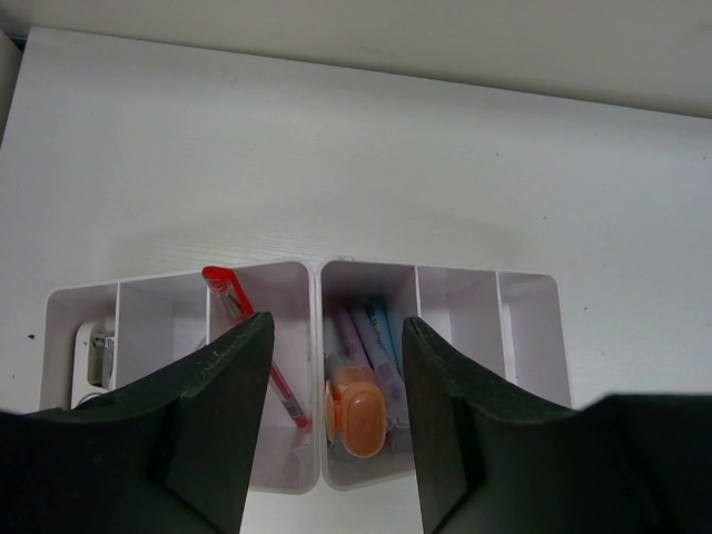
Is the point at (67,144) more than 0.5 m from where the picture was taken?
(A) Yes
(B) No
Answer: (B)
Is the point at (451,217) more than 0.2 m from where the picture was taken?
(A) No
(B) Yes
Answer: (B)
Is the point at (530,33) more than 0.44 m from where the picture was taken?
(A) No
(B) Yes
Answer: (A)
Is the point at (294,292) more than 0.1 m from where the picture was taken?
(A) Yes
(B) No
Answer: (A)
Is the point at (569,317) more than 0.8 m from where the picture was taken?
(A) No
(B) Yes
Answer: (A)
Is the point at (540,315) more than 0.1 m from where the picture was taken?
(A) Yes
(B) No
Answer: (A)
